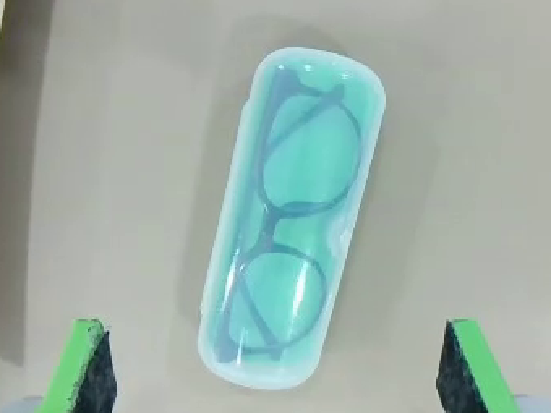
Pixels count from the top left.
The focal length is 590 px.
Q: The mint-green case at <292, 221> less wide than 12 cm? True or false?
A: true
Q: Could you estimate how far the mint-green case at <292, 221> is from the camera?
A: 26.3 cm
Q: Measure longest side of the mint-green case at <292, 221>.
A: 16.2 cm
